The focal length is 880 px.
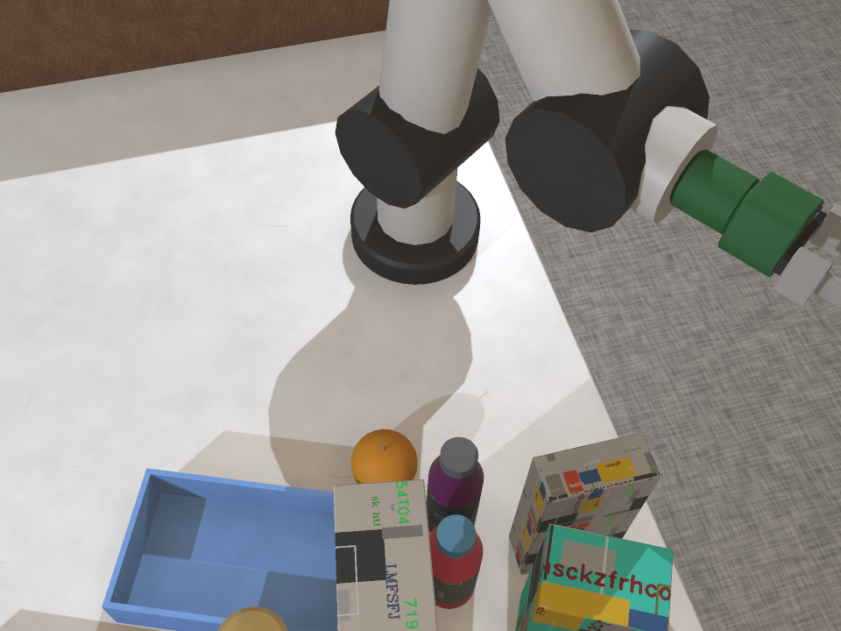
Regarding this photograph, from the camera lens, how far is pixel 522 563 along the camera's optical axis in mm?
760

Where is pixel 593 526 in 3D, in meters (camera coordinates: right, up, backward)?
(0.139, -0.169, -0.709)

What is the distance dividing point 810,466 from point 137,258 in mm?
1152

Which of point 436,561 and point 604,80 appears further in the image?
point 436,561

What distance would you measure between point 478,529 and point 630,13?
170.0cm

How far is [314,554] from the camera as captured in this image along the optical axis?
30.68 inches

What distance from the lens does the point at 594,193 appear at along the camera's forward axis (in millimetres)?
646

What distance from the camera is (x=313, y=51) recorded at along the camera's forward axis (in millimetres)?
1149

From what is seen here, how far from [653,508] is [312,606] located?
0.84 m

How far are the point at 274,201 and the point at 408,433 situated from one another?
32.9 cm

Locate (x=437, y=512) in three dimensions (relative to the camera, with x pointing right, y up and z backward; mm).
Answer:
(14, -165, -741)

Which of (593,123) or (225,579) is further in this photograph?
(225,579)

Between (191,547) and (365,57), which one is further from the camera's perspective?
(365,57)

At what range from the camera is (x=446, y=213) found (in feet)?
2.99

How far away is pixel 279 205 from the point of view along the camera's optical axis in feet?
3.29

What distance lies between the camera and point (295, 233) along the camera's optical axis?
98.2cm

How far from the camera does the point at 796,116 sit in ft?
6.44
